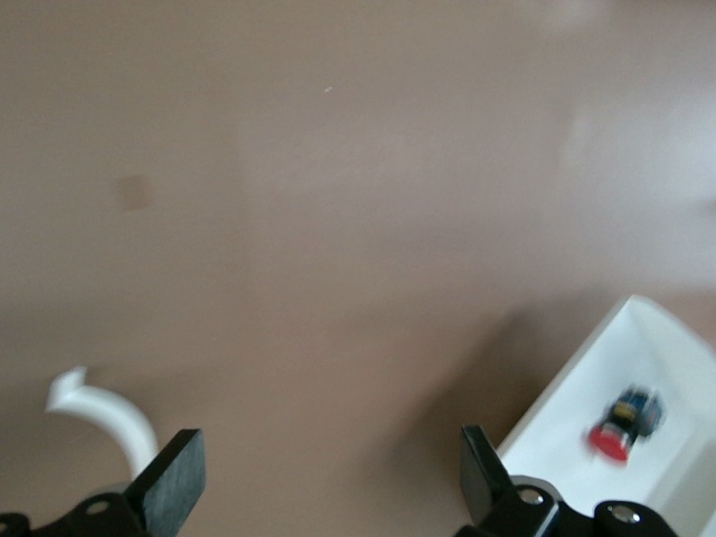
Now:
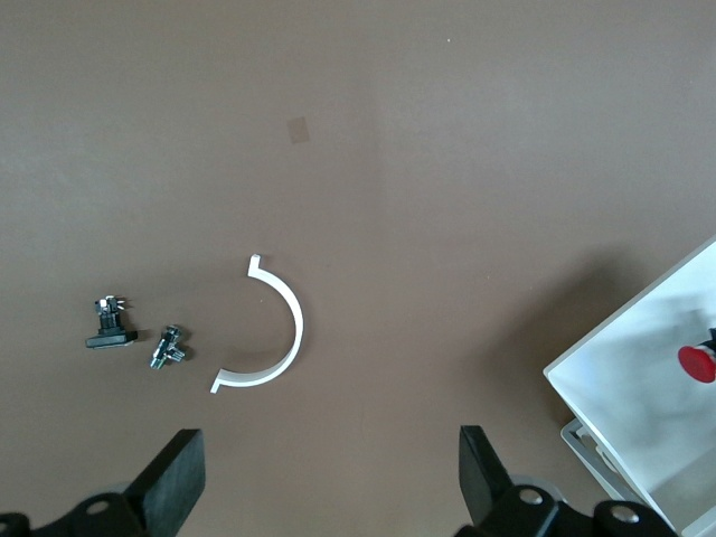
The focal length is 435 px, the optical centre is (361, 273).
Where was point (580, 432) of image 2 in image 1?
hidden
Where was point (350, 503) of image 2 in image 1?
out of view
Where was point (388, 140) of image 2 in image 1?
[260, 205]
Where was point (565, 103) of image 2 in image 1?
[453, 166]
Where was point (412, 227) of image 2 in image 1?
[294, 311]
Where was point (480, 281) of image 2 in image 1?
[378, 367]
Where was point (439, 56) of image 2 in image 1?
[317, 107]
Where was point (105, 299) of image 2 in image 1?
out of view
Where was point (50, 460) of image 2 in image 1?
out of view
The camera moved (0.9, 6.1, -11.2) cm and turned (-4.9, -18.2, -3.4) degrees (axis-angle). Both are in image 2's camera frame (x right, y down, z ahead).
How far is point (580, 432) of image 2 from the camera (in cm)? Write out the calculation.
In image 1: hidden, so can't triangulate
Depth by eye: about 62.0 cm
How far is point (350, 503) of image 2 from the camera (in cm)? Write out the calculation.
In image 1: out of view, so can't triangulate
Depth by eye: about 64.6 cm
